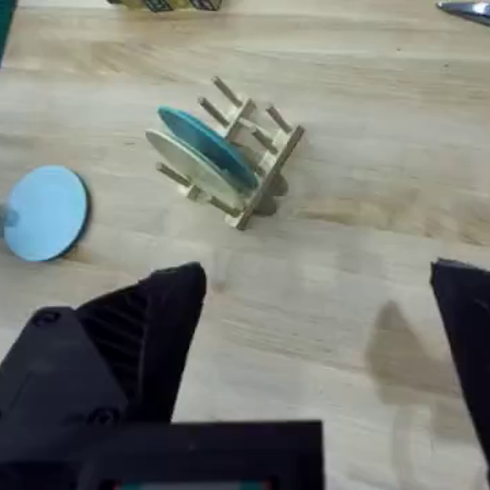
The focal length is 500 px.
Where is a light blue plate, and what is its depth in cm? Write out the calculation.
Position in the image: (46, 211)
Endpoints: (46, 166), (46, 260)
Apparent span = 260 − 166 = 94 px
Actual span ≈ 11.6 cm
Distance = focal length × actual span / apparent span = 500 × 11.6 / 94 = 61.7 cm
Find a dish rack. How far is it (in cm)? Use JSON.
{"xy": [270, 147], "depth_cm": 50.9}
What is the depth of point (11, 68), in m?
0.655
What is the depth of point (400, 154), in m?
0.492
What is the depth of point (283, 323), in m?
0.486
